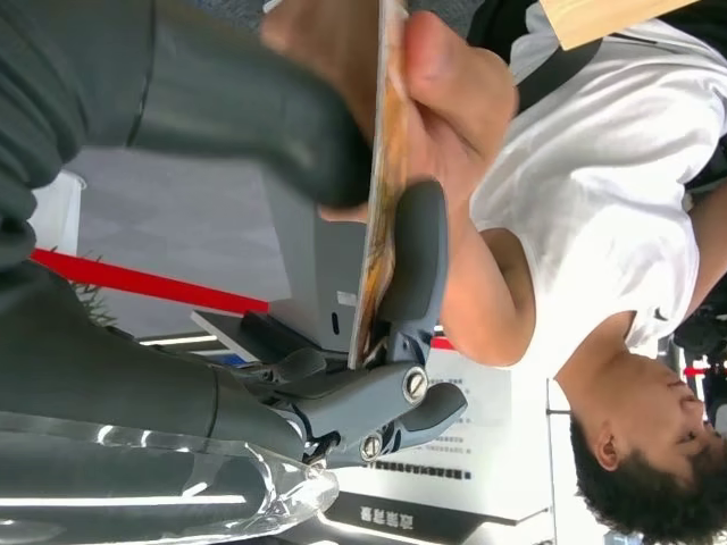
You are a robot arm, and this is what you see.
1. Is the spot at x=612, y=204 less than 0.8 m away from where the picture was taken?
yes
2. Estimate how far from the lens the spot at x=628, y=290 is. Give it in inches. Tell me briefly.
The spot at x=628, y=290 sits 27 in from the camera.
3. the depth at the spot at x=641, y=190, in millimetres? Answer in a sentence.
Measured from the camera, the spot at x=641, y=190 is 663 mm away.
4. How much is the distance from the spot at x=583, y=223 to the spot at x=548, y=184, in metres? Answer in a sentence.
In the real scene, the spot at x=583, y=223 and the spot at x=548, y=184 are separated by 0.07 m, point to point.
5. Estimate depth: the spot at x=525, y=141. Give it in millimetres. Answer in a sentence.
From the viewpoint of this photo, the spot at x=525, y=141 is 649 mm away.
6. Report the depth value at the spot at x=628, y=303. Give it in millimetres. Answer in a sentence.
From where the picture was taken, the spot at x=628, y=303 is about 693 mm away.
